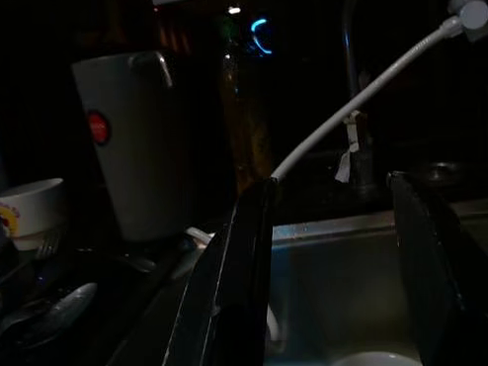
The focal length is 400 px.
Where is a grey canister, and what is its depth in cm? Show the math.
Location: (132, 144)
Edge pixels: (123, 53), (168, 236)
Span in pixels = sqrt((168 - 123)^2 + (236 - 53)^2) = 188 px
True span ≈ 23.9 cm
Distance from the camera = focal length * true span / span in pixels = 400 * 23.9 / 188 = 50.9 cm
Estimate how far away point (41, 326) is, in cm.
34.6
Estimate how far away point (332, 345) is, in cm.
51.2
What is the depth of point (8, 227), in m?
0.543
